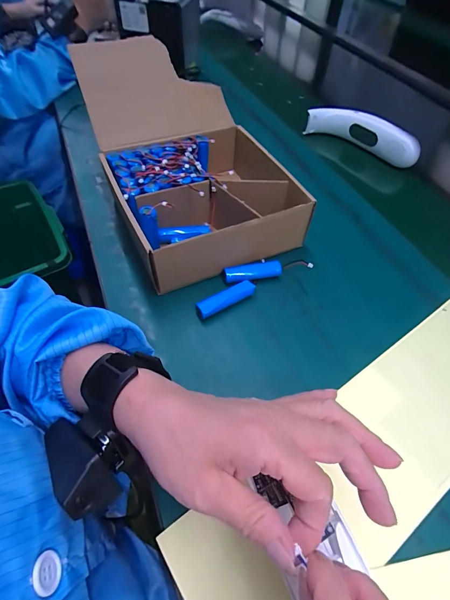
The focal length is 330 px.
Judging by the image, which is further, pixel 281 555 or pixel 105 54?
pixel 105 54

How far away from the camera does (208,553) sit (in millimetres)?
240

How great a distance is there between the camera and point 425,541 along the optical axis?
245mm

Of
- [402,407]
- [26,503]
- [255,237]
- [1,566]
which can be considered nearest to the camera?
[1,566]

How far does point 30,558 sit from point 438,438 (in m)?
0.316

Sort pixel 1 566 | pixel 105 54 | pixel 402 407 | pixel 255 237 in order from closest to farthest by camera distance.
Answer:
pixel 1 566 < pixel 402 407 < pixel 255 237 < pixel 105 54

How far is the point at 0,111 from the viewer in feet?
2.096

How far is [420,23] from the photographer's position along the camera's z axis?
47.77 inches

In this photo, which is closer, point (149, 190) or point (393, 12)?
point (149, 190)

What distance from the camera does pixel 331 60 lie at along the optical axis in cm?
169.9

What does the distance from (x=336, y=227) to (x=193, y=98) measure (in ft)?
0.911

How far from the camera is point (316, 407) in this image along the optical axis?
202mm

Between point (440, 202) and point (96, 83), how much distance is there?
22.97 inches

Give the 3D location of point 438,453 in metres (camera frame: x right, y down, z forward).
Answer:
(0.185, 0.132, 0.285)

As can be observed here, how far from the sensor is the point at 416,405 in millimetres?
311

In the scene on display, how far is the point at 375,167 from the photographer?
603 millimetres

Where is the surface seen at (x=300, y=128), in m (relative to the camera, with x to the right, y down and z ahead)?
(0.147, -0.333, 0.641)

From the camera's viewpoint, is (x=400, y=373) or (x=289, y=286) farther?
(x=289, y=286)

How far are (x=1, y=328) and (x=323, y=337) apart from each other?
11.58 inches

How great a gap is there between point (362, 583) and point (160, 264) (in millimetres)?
278

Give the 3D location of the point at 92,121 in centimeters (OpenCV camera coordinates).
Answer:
(-17.9, -24.2, 44.7)

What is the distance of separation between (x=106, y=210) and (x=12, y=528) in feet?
1.237

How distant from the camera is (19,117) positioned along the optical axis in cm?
65.3
